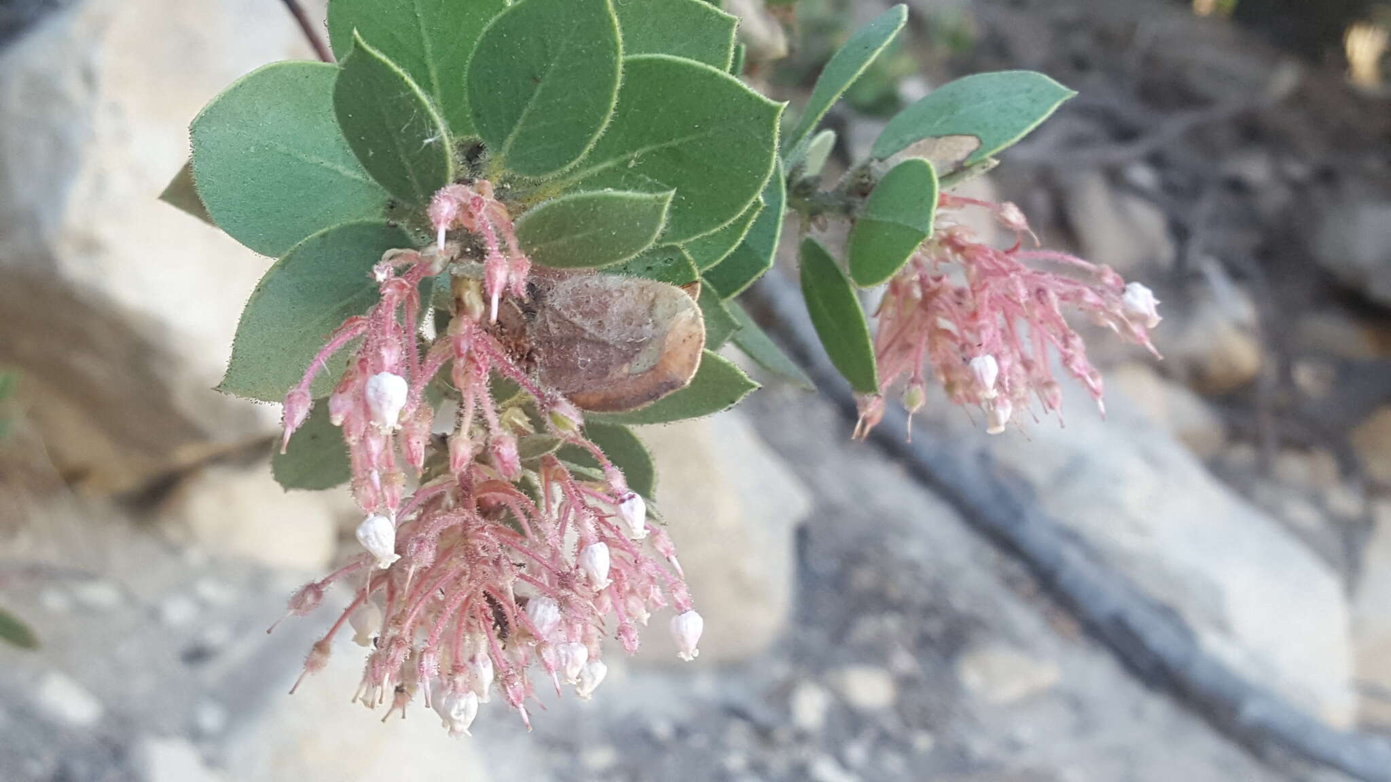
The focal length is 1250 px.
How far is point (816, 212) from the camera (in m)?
0.21
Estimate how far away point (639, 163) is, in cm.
15.7
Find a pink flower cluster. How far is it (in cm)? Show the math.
Position in the image: (476, 504)
Opposite edges: (435, 199), (526, 721)
Size in pixels = √((526 - 435)² + (721 - 199)²) = 530 px
Physical size ≈ 6.8 cm
Depth = focal length × physical size / size in pixels = 1250 × 6.8 / 530 = 16.0 cm
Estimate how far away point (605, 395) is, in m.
0.15
